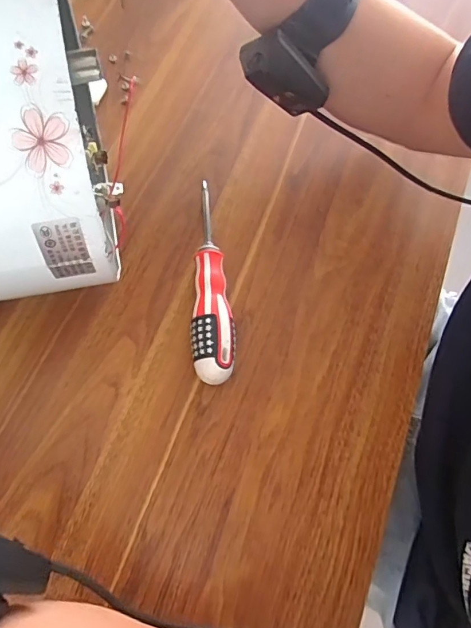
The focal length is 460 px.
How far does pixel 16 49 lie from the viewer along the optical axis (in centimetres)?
20.8

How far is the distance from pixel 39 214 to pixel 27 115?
0.049 meters

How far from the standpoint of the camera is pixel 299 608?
345 mm

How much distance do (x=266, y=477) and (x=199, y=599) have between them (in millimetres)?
96

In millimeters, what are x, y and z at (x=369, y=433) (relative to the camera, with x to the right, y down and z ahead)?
(107, 96, 386)

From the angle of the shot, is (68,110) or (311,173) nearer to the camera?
(68,110)

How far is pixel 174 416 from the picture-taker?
37.1cm

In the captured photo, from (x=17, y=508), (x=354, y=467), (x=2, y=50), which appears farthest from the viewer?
(x=354, y=467)

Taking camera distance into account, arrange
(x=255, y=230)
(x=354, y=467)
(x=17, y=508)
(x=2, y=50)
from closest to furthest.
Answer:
(x=2, y=50) → (x=17, y=508) → (x=354, y=467) → (x=255, y=230)

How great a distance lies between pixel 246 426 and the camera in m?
0.378

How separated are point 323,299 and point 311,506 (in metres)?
0.169

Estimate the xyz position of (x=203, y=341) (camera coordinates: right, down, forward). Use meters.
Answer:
(-0.027, 0.020, 0.357)

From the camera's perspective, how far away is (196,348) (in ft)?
1.177

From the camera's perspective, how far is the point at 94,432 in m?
0.362

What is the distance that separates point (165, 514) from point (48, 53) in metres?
0.313

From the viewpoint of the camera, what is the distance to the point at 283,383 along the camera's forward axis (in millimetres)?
391

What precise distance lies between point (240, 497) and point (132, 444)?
3.68 inches

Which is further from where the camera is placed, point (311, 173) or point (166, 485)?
point (311, 173)

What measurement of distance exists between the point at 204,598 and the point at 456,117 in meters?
0.389

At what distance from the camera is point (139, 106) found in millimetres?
454

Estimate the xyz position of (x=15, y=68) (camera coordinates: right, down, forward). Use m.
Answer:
(-0.108, -0.119, 0.208)

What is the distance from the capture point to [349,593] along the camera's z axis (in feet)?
1.151

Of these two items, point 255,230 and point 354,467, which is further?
point 255,230
